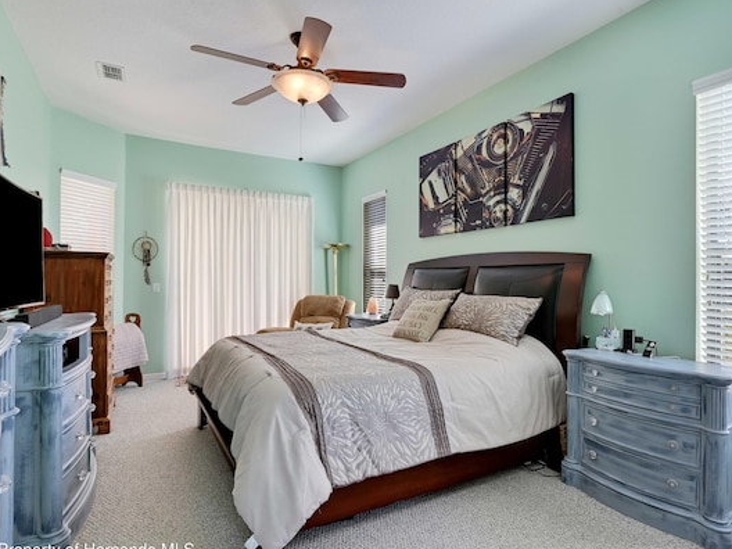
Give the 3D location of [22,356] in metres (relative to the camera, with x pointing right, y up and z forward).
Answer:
(-1.46, -0.35, 1.85)

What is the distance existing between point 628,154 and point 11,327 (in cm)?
319

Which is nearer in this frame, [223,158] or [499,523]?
[499,523]

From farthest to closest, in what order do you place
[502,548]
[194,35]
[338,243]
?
1. [338,243]
2. [194,35]
3. [502,548]

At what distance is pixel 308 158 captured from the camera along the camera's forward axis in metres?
6.05

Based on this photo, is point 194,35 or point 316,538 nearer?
point 316,538

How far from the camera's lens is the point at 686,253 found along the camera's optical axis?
229cm

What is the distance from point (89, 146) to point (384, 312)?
148 inches

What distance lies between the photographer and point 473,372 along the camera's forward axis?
91.4 inches

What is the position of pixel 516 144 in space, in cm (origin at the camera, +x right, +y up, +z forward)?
(123, 106, 335)

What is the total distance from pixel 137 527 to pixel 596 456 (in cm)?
242

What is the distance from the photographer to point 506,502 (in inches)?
87.5

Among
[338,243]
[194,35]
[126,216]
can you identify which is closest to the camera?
[194,35]

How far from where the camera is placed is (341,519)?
197 centimetres

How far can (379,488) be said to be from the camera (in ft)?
6.72

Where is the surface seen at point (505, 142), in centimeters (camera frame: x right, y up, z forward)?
(118, 111, 347)

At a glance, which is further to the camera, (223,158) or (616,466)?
(223,158)

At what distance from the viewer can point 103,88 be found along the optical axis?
3.86 m

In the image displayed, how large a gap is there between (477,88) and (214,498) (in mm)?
3717

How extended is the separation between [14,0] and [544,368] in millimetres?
3979

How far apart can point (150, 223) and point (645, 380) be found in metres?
5.29

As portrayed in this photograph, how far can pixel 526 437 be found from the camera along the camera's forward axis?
2407 mm

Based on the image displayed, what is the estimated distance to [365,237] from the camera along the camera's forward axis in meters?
5.80
